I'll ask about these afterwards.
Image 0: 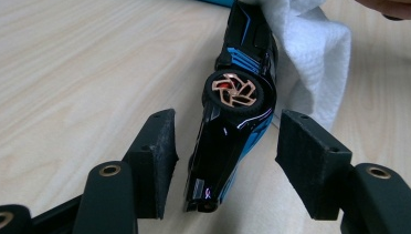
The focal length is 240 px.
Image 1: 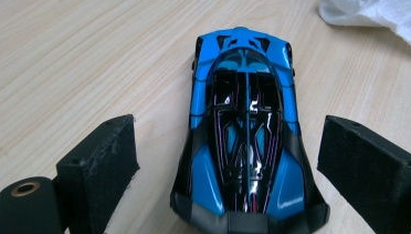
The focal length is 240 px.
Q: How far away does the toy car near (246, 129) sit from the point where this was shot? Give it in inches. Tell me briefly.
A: 4.8 in from the camera.
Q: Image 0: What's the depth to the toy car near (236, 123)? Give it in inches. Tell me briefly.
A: Roughly 3.1 in from the viewpoint.
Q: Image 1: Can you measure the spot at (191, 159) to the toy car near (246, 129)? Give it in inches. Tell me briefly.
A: Around 1.2 in.
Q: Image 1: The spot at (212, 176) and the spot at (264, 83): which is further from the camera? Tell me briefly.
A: My answer is the spot at (264, 83).
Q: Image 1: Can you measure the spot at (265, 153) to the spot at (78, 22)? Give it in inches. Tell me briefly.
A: Roughly 8.0 in.
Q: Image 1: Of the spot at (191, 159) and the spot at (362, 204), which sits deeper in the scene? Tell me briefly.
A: My answer is the spot at (191, 159).
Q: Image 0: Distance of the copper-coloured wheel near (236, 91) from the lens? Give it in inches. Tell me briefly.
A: I'd say 3.3 in.
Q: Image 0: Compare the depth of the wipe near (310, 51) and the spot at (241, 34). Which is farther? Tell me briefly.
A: The wipe near (310, 51) is more distant.
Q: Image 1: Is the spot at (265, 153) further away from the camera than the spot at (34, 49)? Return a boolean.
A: False
